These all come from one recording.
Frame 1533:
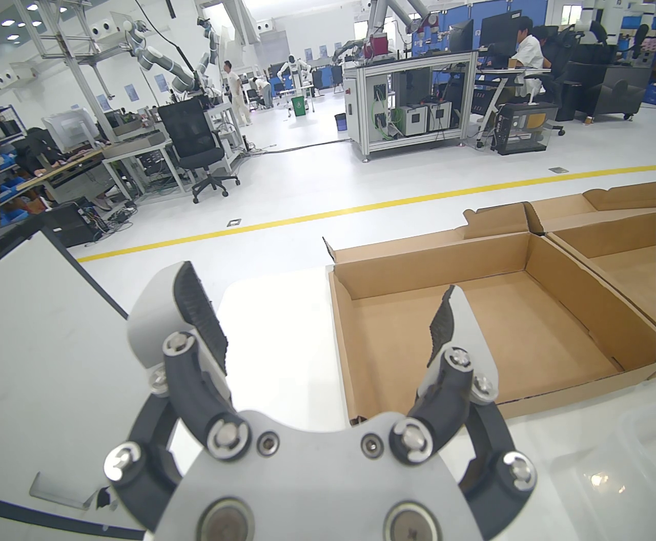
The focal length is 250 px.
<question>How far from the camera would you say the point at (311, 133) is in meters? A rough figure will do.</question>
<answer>4.1 m.</answer>
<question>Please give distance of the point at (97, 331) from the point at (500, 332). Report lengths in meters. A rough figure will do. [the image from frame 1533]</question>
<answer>0.7 m.</answer>
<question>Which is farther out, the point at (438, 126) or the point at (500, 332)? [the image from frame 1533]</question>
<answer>The point at (438, 126).</answer>
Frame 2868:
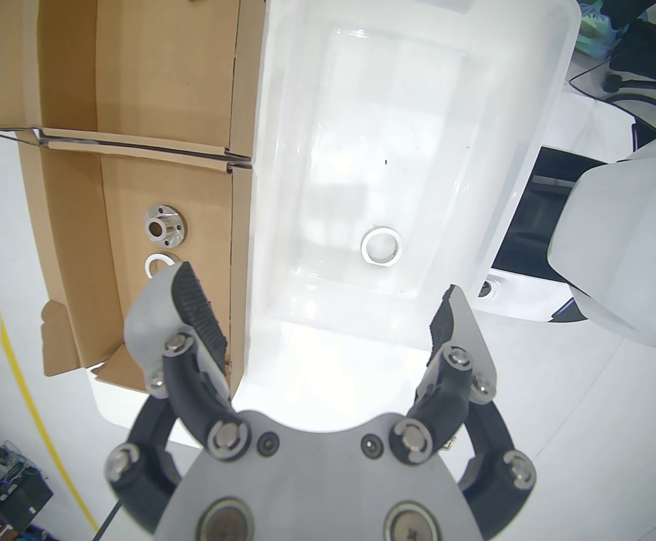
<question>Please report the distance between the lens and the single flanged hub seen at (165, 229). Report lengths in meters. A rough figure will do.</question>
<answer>0.3 m.</answer>
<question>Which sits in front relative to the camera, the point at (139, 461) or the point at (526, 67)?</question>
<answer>The point at (139, 461).</answer>
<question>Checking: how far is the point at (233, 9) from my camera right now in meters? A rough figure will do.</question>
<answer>0.2 m.</answer>
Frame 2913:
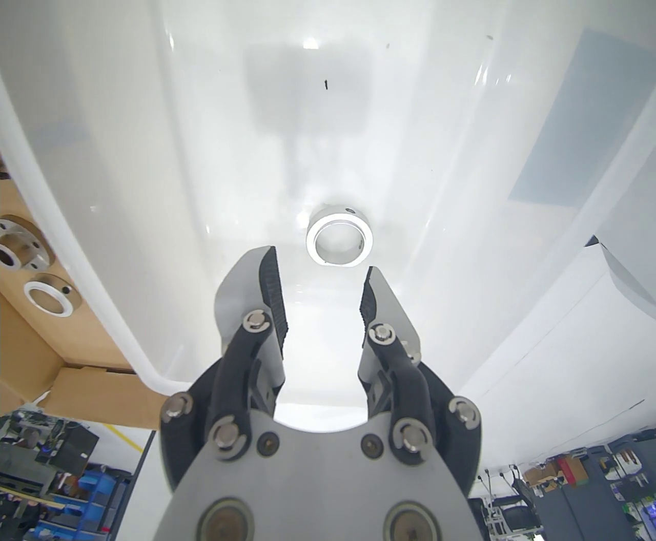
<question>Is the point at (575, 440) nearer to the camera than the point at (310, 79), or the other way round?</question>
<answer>The point at (310, 79).</answer>
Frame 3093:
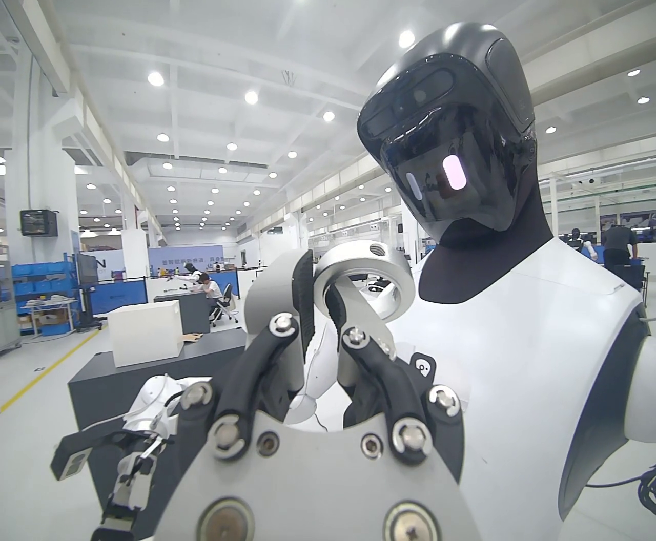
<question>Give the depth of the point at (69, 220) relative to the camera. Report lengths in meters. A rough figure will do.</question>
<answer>4.2 m.</answer>
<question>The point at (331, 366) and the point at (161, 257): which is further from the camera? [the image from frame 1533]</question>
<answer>The point at (161, 257).</answer>
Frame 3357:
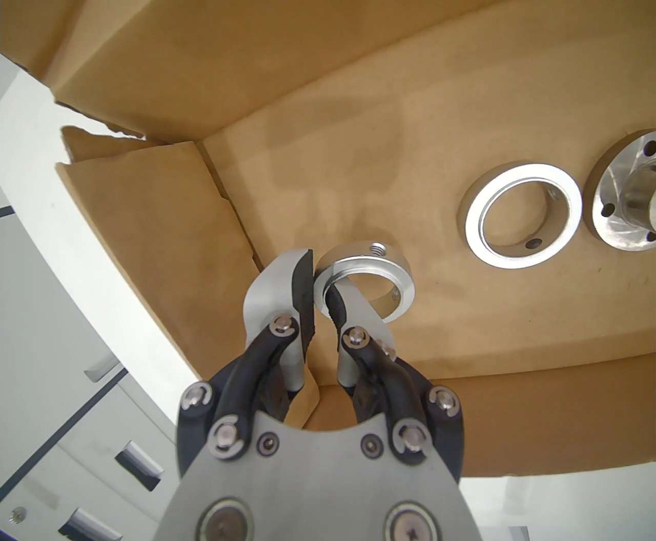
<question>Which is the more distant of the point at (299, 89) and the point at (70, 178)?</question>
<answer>The point at (299, 89).</answer>
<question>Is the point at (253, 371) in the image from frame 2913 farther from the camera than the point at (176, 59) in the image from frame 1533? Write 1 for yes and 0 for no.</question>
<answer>0</answer>
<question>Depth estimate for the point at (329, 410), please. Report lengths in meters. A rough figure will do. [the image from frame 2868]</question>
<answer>0.4 m.</answer>
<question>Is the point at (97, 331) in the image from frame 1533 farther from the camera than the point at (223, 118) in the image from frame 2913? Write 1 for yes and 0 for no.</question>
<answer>1</answer>
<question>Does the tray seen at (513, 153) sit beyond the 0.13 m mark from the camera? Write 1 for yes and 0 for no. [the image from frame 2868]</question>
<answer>1</answer>
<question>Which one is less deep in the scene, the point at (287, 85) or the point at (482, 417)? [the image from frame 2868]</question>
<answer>The point at (482, 417).</answer>
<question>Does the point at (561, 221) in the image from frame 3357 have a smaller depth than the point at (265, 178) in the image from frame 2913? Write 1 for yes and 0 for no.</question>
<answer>1</answer>
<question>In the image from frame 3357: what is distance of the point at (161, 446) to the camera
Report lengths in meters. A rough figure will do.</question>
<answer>0.5 m.</answer>
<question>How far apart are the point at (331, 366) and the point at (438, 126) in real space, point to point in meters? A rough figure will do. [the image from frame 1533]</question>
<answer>3.4 m.</answer>
